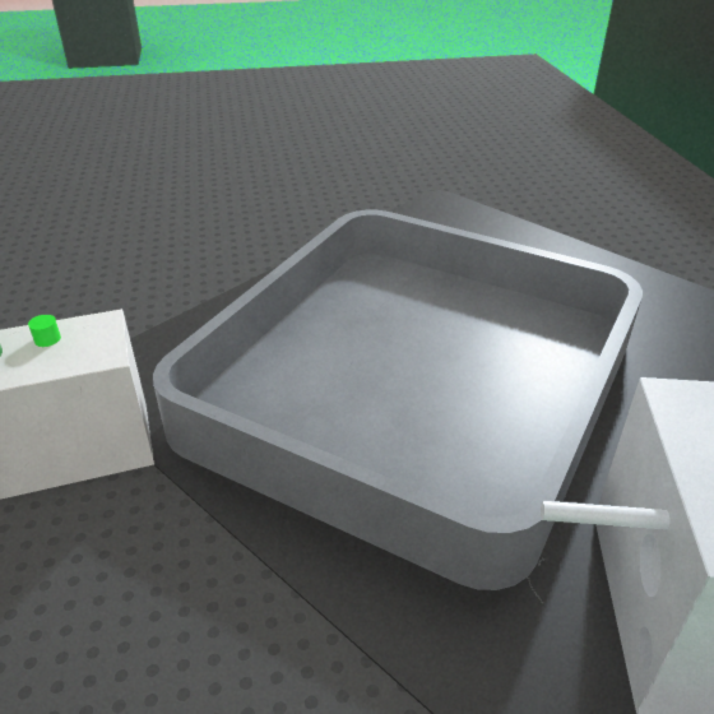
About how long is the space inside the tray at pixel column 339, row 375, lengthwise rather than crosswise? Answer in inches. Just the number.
9.7

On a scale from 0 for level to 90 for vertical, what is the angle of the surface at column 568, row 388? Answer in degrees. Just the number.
0

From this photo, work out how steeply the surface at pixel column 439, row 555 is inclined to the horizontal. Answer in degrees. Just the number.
90

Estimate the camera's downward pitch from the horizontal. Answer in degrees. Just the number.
38

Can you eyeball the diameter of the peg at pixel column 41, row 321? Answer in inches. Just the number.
0.5

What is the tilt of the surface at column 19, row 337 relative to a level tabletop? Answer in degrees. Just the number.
0

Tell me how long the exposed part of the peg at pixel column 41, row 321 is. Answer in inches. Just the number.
0.5

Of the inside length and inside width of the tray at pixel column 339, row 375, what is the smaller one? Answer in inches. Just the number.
8.6

